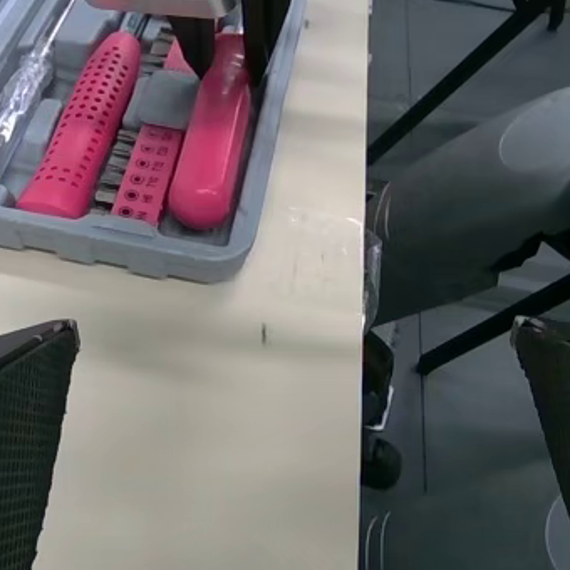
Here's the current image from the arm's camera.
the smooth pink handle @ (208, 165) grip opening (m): 0.021
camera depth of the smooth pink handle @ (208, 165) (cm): 23.1
